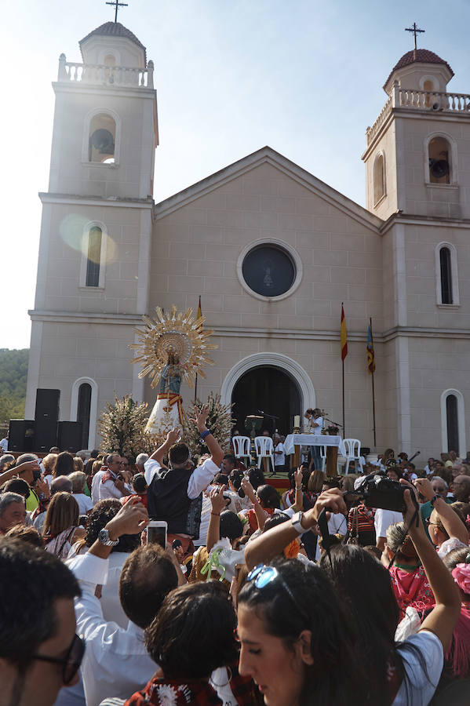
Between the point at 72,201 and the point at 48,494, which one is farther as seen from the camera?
the point at 72,201

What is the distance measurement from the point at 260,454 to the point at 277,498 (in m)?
8.76

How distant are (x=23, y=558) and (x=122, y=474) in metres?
6.11

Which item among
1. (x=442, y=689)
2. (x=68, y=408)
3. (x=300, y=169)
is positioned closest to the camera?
(x=442, y=689)

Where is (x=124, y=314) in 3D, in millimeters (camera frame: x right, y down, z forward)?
(-3207, -1126, 15867)

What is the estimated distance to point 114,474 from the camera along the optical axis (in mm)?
6688

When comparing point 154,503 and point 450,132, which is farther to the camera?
point 450,132

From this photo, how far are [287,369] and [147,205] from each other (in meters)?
6.56

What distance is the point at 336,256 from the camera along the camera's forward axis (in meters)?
17.7

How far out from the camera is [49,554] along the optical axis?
1380 mm

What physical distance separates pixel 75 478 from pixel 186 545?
1.61 m

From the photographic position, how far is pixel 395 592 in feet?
9.54

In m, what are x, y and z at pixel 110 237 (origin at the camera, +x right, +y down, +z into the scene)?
(-3.73, -3.46, 16.38)

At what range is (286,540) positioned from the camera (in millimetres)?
2020

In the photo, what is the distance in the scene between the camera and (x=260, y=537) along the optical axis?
2025 mm

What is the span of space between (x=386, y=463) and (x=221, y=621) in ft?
40.6

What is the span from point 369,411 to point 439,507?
14435 millimetres

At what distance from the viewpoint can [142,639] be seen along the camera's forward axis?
203cm

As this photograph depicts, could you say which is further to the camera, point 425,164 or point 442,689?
point 425,164

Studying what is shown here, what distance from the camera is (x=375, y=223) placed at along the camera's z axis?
18016mm

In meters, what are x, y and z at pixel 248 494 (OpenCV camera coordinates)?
(0.10, 1.10, 4.25)

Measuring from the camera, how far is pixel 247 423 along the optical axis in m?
14.6

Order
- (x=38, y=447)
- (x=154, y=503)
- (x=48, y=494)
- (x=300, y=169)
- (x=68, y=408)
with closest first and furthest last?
1. (x=154, y=503)
2. (x=48, y=494)
3. (x=38, y=447)
4. (x=68, y=408)
5. (x=300, y=169)
